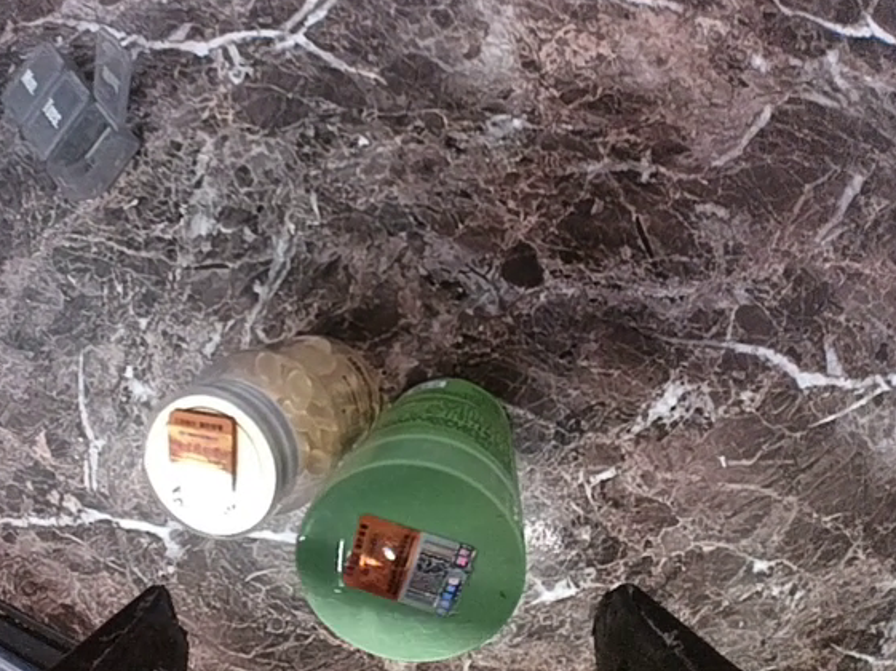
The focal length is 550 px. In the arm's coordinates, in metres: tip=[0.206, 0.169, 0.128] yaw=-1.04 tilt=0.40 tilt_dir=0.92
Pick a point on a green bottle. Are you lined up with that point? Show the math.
Green bottle: at (412, 534)
Spot straight below the gripper: (401, 589)
Offset right in the image ~ 0.002 m
Offset up in the image ~ 0.013 m
Image right, in the arm's axes = (cos(yaw), sin(yaw)) = (cos(-1.04), sin(-1.04)) = (0.506, -0.862)
Image up, in the arm's axes = (-sin(yaw), cos(yaw)) = (0.862, 0.506)
Move = offset right * image right + offset up * image up = 0.002 * (0.506, -0.862) + 0.013 * (0.862, 0.506) = (0.012, 0.005) m
Goal = tip + move = (0.206, 0.169) + (0.012, 0.005) = (0.218, 0.174) m
Length of the move = sqrt(0.012**2 + 0.005**2) = 0.013 m
Lined up (within 0.02 m)? 0.013 < 0.02, so yes
